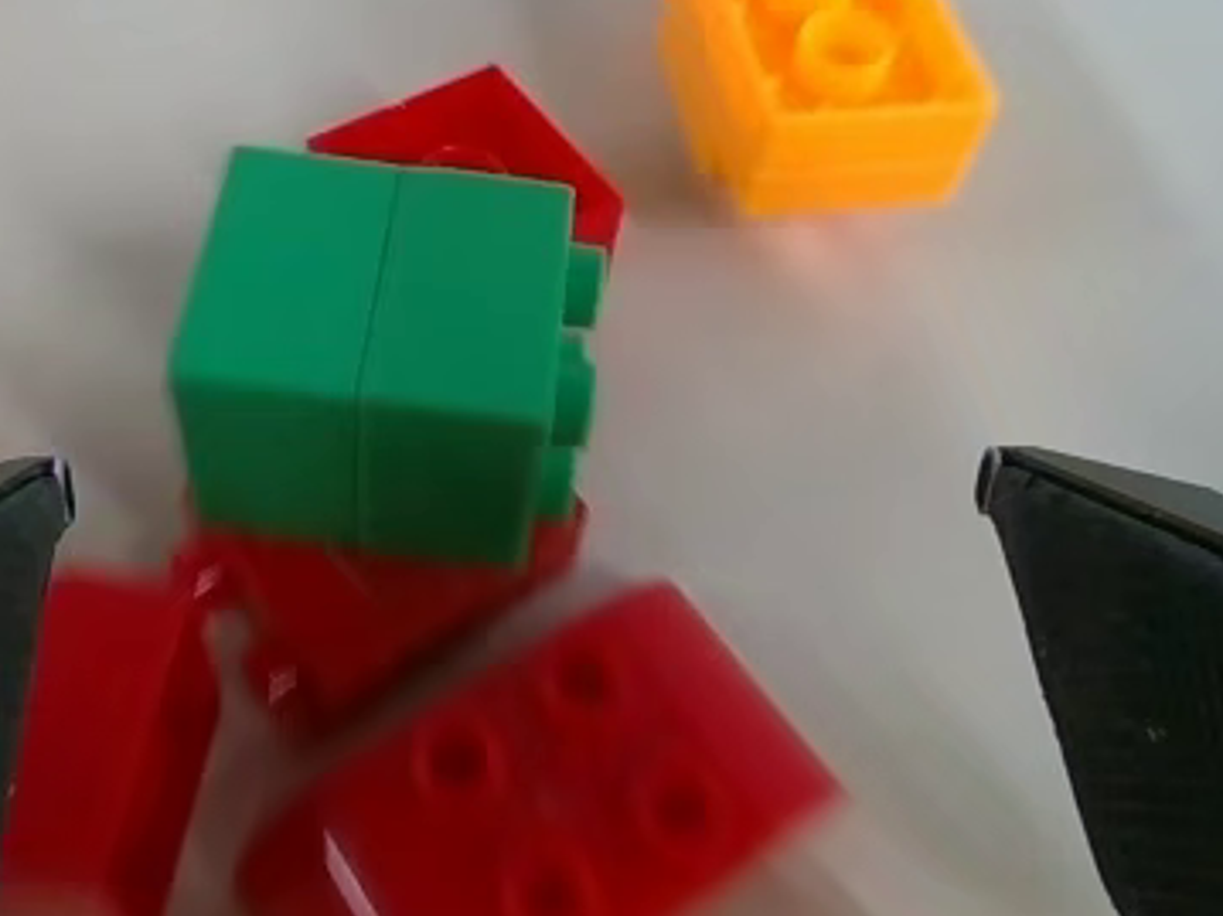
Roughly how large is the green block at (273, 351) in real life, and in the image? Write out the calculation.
True span ≈ 4.0 cm
Edge pixels: (252, 528), (298, 153)
Span in the image = sqrt((298 - 252)^2 + (528 - 153)^2) = 378 px
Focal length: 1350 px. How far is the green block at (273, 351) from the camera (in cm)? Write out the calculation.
Depth = focal length * true span / span in the image = 1350 * 4.0 / 378 = 14.3 cm
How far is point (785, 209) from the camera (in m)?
0.18
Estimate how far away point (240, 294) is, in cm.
13.3
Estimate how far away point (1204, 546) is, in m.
0.08
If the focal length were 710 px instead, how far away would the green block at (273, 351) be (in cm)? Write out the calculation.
Depth = focal length * true span / span in the image = 710 * 4.0 / 378 = 7.5 cm
